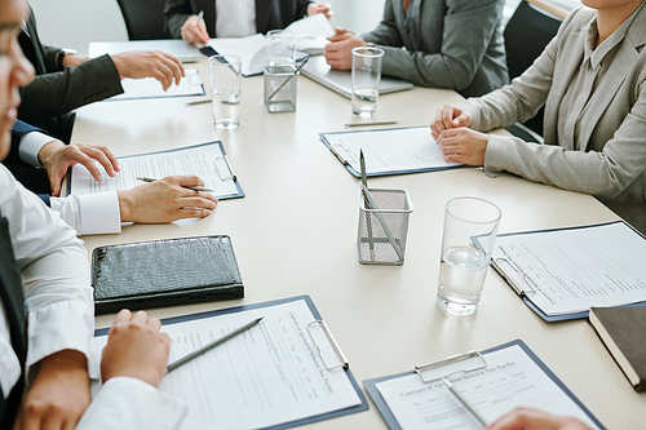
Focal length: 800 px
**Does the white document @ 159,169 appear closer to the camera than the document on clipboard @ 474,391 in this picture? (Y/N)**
N

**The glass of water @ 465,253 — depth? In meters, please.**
around 0.989 m

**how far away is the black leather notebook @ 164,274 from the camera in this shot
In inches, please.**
around 39.1 in

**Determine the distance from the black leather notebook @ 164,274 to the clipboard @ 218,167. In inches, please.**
around 13.8 in

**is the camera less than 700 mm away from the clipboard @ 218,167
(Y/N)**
N

